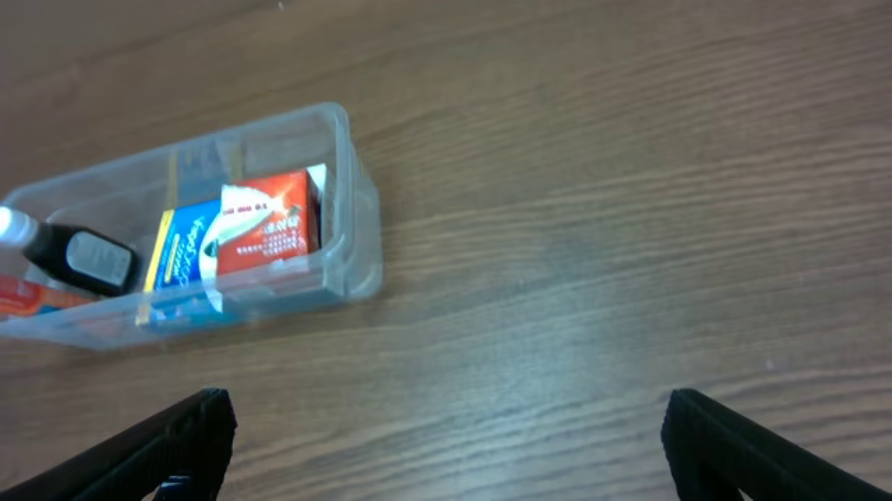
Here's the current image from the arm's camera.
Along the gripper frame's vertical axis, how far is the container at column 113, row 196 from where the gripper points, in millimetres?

Down 53mm

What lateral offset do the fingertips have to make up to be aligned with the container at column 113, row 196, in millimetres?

Left 295mm

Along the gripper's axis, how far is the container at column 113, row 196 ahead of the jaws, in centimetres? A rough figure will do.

About 31cm

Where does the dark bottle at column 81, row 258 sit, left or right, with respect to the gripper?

Left

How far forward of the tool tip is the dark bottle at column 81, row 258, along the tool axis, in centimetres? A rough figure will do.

About 27cm

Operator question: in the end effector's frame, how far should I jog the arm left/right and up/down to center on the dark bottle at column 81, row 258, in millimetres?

Left 313mm; down 97mm

